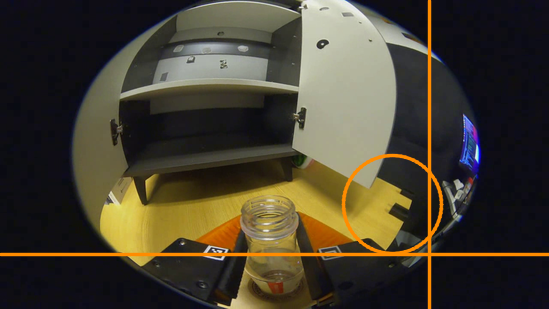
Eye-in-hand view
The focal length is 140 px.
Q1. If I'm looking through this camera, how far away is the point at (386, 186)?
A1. about 391 mm

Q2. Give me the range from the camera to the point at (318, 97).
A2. about 267 mm

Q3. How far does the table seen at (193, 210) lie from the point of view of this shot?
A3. about 258 mm

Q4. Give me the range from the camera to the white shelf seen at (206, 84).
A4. about 221 mm

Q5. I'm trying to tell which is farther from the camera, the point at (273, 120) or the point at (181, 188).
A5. the point at (273, 120)

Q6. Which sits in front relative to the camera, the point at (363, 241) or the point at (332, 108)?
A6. the point at (363, 241)

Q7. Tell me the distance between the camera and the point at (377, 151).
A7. about 173 mm

